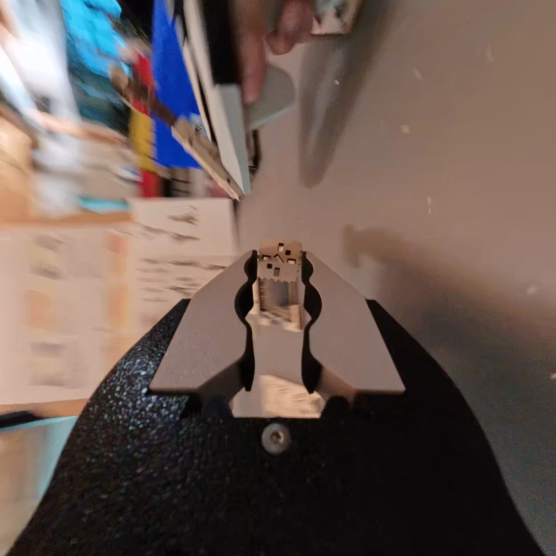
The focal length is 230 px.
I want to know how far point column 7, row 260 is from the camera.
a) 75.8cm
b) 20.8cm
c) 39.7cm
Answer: c
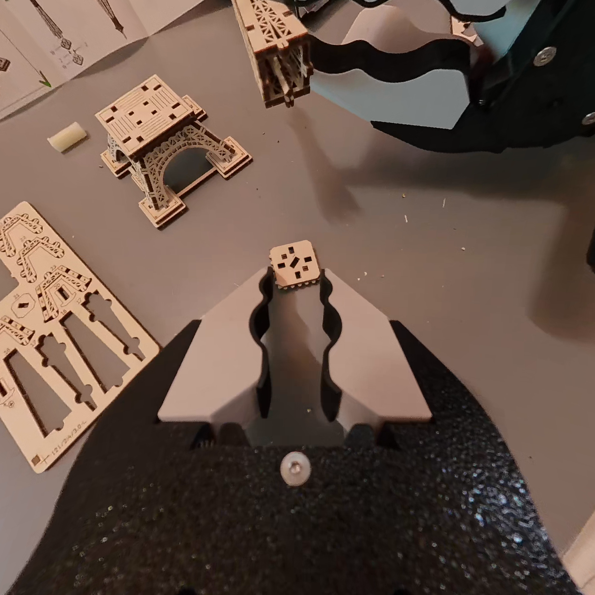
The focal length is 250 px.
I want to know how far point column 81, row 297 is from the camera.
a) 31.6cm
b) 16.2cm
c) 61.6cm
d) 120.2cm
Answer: b
